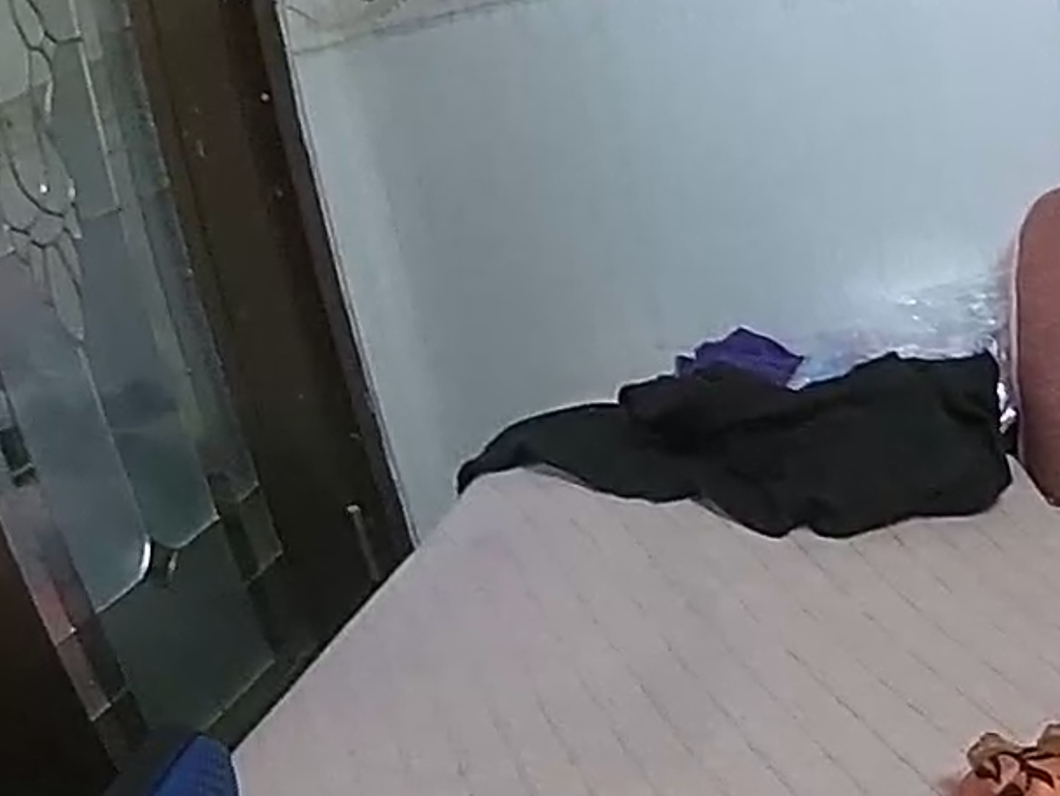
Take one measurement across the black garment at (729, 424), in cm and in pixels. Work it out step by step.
True span ≈ 13.1 cm
Endpoints: (725, 372), (737, 520)
Span in the image = √((737 − 725)² + (520 − 372)²) = 148 px
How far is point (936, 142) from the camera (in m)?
1.093
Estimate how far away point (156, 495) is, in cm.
103.6
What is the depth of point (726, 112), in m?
1.154
